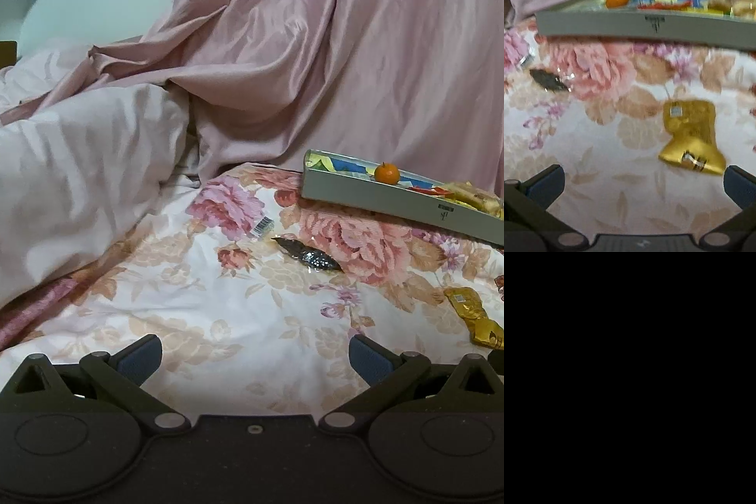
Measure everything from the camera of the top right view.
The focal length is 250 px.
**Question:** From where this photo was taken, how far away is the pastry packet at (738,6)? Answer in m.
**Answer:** 0.266

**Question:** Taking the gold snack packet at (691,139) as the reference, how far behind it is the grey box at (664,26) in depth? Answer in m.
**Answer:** 0.040

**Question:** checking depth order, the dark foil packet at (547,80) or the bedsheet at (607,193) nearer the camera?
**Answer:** bedsheet

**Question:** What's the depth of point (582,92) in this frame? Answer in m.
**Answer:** 0.329

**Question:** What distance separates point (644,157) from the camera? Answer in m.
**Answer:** 0.243

